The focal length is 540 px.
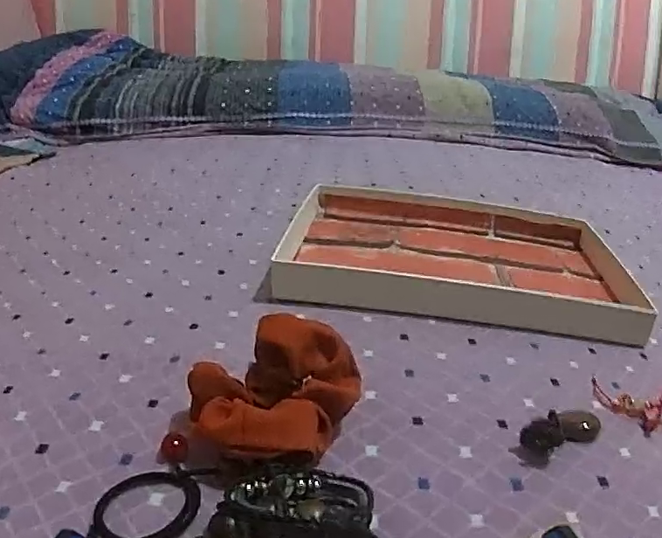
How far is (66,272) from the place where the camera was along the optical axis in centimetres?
49.6

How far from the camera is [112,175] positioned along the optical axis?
832 millimetres

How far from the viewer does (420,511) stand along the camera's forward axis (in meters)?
0.24

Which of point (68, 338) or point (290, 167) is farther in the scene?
point (290, 167)

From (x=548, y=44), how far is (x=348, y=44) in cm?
68.9

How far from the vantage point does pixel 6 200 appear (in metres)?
0.74

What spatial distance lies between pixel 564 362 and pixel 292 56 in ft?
5.25

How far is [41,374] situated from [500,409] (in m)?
0.31

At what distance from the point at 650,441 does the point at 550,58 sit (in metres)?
1.74

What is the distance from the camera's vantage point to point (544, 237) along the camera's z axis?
2.027 feet

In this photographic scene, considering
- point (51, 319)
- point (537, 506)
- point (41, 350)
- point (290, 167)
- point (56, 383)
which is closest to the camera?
point (537, 506)

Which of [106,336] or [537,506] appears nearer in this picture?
[537,506]

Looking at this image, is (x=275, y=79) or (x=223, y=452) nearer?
(x=223, y=452)

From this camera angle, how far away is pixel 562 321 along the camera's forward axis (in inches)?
16.23

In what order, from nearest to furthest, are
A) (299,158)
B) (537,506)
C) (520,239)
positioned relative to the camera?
1. (537,506)
2. (520,239)
3. (299,158)

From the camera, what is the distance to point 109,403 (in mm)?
305

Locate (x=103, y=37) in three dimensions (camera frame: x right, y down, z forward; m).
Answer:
(-0.727, -0.802, 1.561)

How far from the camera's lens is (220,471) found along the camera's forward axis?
0.820 ft

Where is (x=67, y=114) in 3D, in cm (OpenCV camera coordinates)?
(-62.6, -40.1, 116.7)

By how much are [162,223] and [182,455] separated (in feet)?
1.37

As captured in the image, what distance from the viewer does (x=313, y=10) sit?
1670 mm

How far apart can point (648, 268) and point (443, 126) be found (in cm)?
68.4

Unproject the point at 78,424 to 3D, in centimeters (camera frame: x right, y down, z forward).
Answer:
(-14.9, 8.7, 28.2)
